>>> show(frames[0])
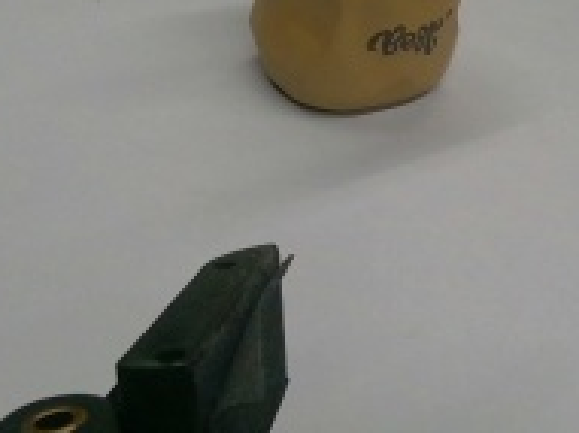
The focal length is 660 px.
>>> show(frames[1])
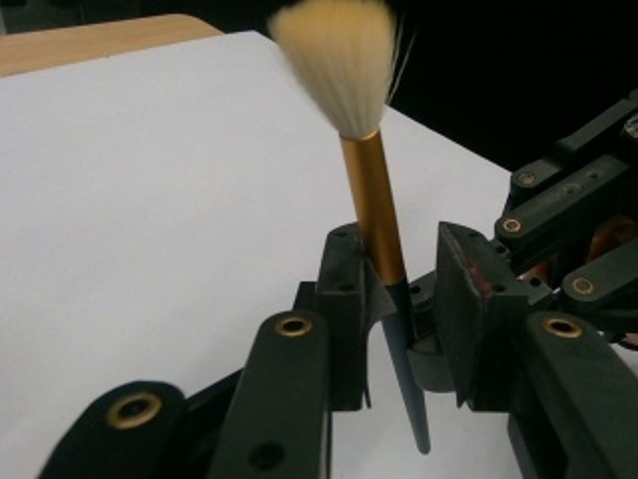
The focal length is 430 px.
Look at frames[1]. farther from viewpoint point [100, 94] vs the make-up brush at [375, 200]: point [100, 94]
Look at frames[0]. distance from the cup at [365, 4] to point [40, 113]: 12.2 cm
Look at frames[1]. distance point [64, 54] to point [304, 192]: 27.8 cm
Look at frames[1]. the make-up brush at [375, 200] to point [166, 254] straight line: 19.5 cm
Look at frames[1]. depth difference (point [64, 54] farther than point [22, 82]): 7.6 cm
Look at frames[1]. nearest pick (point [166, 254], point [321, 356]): point [321, 356]
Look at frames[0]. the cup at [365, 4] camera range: 23.7 cm
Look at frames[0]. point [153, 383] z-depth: 7.0 cm
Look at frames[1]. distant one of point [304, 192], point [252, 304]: point [304, 192]
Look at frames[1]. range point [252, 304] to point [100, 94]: 23.2 cm
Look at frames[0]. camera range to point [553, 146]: 26.7 cm
